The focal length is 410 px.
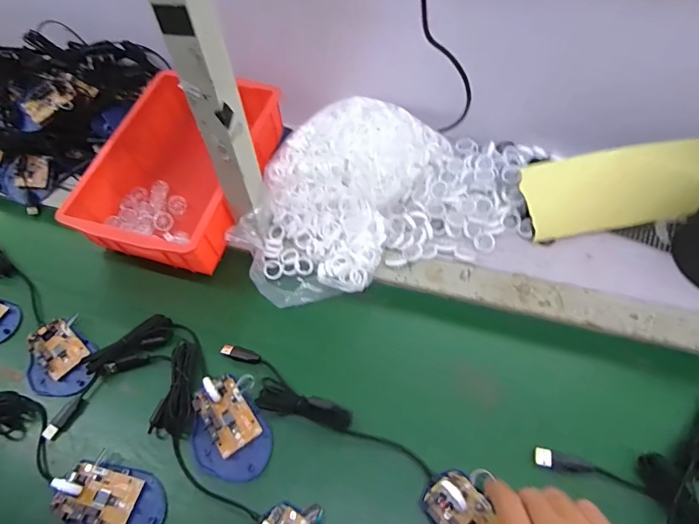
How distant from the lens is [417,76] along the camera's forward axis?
2.344ft

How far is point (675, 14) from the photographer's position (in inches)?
23.73

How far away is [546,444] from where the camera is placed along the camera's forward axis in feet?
1.291

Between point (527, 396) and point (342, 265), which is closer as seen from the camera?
point (527, 396)

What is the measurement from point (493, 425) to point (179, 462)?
0.319 m

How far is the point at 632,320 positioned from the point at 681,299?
0.234 ft

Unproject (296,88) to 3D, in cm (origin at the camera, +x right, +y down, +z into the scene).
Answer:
(-9.3, -29.7, 69.8)

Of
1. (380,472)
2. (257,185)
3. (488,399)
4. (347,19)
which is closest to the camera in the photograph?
(380,472)

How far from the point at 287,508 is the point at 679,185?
57.4 centimetres

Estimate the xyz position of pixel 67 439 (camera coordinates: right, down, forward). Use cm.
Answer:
(-30.3, 19.1, 42.1)

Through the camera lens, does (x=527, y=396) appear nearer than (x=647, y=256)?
Yes

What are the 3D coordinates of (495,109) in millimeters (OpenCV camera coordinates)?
(262, -277, 762)

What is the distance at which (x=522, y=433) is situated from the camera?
407 mm

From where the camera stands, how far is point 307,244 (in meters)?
0.544

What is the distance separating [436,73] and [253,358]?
557mm

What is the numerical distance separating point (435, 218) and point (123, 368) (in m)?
0.434

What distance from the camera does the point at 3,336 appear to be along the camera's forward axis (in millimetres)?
502

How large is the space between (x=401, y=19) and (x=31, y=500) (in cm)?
78.4

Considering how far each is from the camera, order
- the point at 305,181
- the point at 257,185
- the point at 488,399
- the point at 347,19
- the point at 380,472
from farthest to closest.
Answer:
the point at 347,19 → the point at 305,181 → the point at 257,185 → the point at 488,399 → the point at 380,472

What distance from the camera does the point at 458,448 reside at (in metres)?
0.431

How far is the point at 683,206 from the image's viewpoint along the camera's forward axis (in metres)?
0.536

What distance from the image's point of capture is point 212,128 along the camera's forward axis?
0.419 meters

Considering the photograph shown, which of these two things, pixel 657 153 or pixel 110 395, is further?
pixel 657 153
